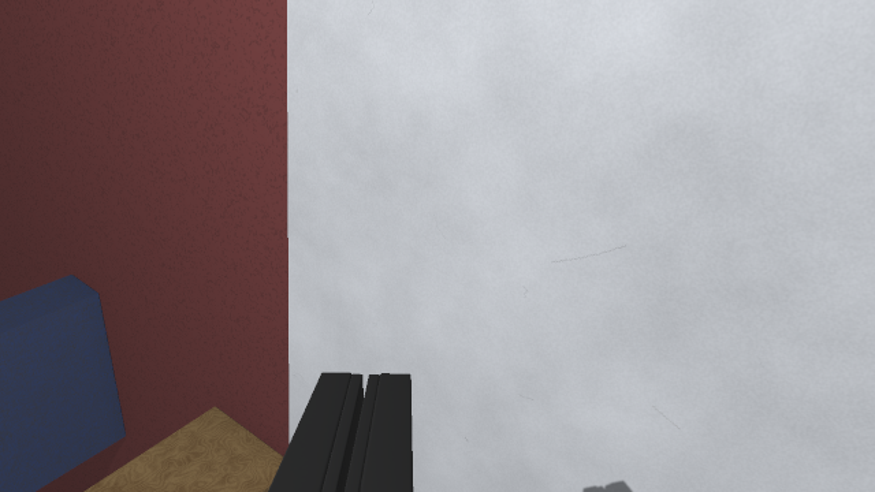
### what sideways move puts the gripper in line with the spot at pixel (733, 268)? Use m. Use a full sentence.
Centering the tool tip on the spot at pixel (733, 268) calls for a sideways translation of 0.09 m right.

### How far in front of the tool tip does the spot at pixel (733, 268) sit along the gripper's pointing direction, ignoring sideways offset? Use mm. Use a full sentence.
The axial distance from the jaws to the spot at pixel (733, 268) is 38 mm.

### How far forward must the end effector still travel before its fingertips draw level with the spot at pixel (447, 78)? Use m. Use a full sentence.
In the gripper's forward direction, the gap from the tips to the spot at pixel (447, 78) measures 0.08 m.

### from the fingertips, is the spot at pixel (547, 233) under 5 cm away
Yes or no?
No.

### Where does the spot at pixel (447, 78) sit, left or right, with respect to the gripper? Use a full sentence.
Relative to the end effector, the spot at pixel (447, 78) falls on the right.

